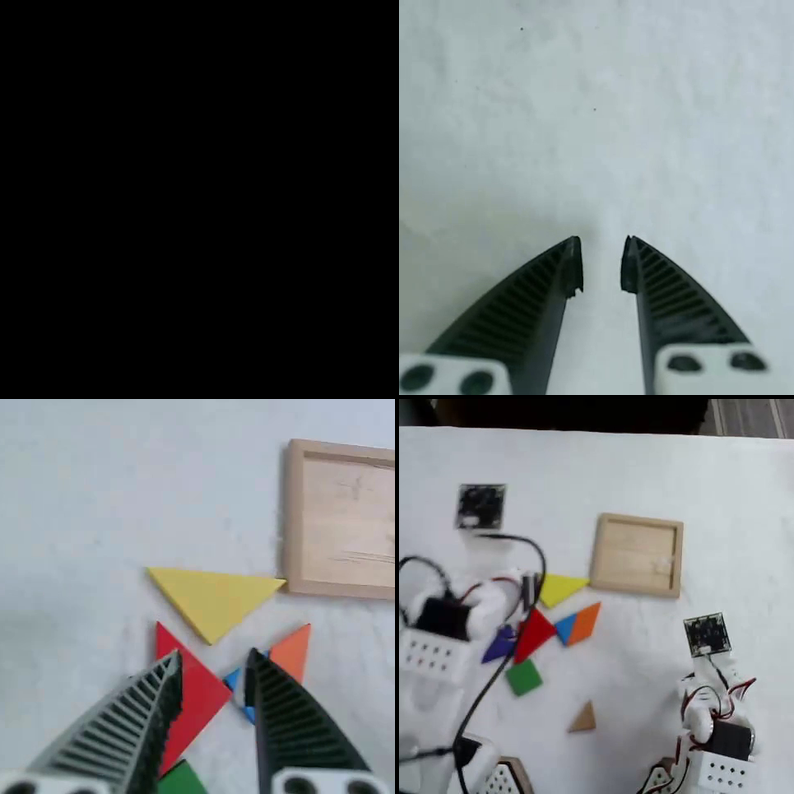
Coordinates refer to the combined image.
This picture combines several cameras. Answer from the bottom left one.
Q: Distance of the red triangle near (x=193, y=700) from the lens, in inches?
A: In camera coordinates, the red triangle near (x=193, y=700) has a depth of 9.1 in.
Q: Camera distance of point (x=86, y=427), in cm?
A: Measured from the camera, point (x=86, y=427) is 27.6 cm away.
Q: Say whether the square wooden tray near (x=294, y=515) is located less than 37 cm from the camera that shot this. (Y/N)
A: Y
